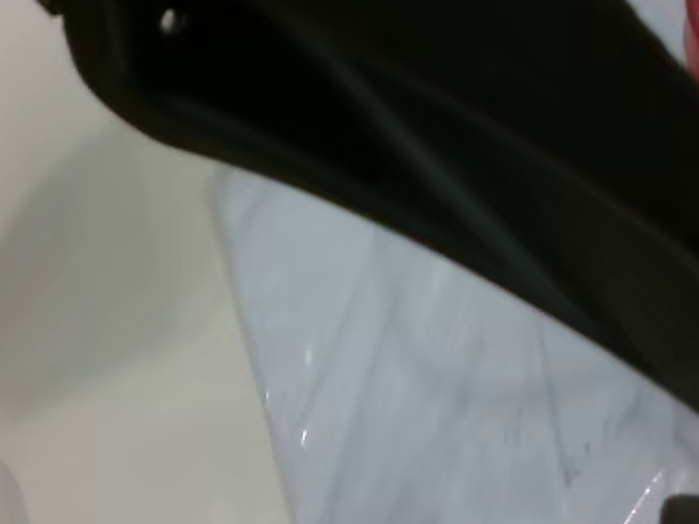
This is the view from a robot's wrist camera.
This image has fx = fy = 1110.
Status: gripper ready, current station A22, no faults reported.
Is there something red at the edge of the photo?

Yes, at the upper right edge.

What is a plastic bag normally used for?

Holding or carrying things

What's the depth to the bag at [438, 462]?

30.1 cm.

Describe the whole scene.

A shiny, wrinkled, pale sheet or bag that looks like plastic lies on a plain off-white surface. A large dark part, probably belonging to the gripper, crosses the top and right of the view. A bit of something red shows at the upper right edge, and the picture is somewhat blurry.

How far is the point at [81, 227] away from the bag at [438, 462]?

21.4 cm.

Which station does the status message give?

A22

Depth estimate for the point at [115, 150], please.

45.4 cm.

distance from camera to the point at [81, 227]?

45.3 cm.

